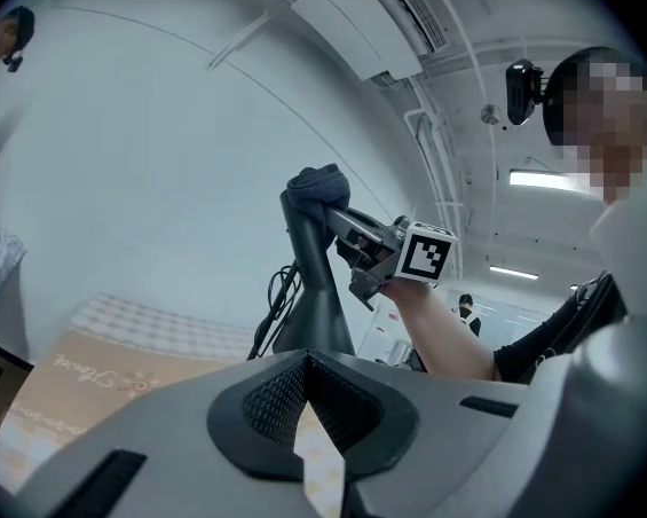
Query: How far back from the lens is the point at (257, 323) in inches?
Result: Roughly 39.6 in
Query: How far off is the point at (465, 219) from the point at (443, 157) in inches?
Result: Roughly 93.8 in
Query: Quick one: depth of the point at (269, 162) in inches?
Result: Roughly 36.8 in
Query: How far into the scene is the point at (443, 157), counting from the camera in inches?
Result: Roughly 58.9 in
Query: is the camera less than 18 in away from the point at (275, 269)
True or false?
Result: False
Query: Where along the depth axis is the point at (266, 260), counting from the camera in inches?
Result: Roughly 39.8 in
Query: Can you tell me whether the point at (262, 221) or the point at (465, 219) is closer to the camera?
Result: The point at (262, 221)
